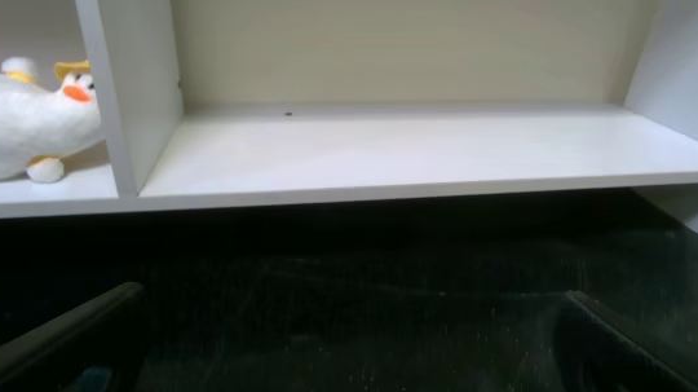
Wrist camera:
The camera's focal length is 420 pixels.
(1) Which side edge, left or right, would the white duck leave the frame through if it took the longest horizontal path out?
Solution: right
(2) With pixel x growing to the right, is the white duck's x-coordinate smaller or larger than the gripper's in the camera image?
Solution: smaller
